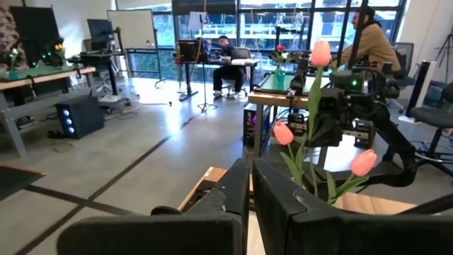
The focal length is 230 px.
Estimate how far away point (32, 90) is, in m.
2.577
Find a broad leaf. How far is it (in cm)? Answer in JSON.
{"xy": [354, 181], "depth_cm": 40.0}
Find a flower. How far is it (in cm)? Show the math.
Pixel: (321, 49)
Endpoints: (320, 40), (320, 66)
Size in the image = 66 - 40 = 26 px
True size ≈ 4.6 cm
Depth = focal length * true size / size in the image = 230 * 4.6 / 26 = 40.7 cm
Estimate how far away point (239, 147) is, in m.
2.824
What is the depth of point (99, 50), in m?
3.664
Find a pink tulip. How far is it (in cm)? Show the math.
Pixel: (362, 163)
Endpoints: (353, 173), (374, 152)
Size in the image = sqrt((374 - 353)^2 + (173 - 152)^2) = 30 px
True size ≈ 4.6 cm
Depth = focal length * true size / size in the image = 230 * 4.6 / 30 = 35.3 cm
